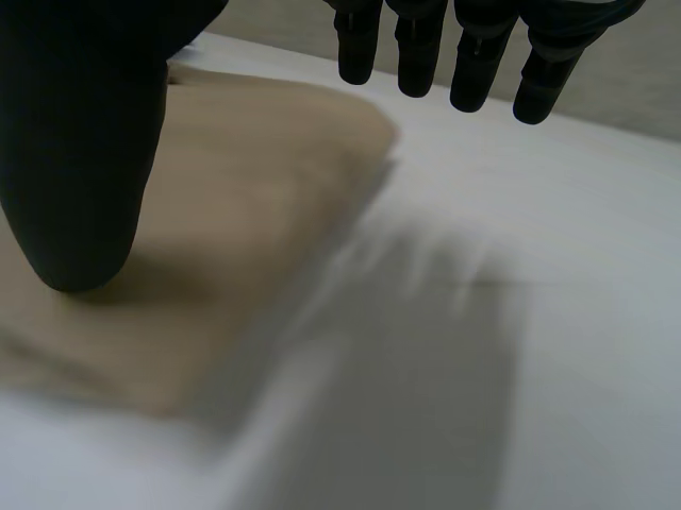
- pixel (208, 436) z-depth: 13 centimetres.
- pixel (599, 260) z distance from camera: 24 centimetres.
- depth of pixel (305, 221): 23 centimetres.
